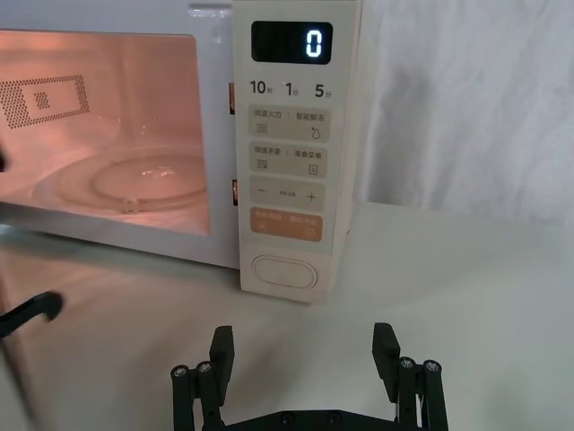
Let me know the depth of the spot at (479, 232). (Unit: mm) Its depth is about 464 millimetres.
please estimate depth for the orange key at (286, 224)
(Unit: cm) That's 28.1 centimetres.
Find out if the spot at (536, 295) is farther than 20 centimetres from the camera yes
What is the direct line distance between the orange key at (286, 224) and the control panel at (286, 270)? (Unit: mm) 44 millimetres or so.
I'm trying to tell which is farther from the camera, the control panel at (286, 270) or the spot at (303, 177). The control panel at (286, 270), by depth.
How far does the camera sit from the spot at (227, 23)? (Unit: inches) It's 9.0 inches away.
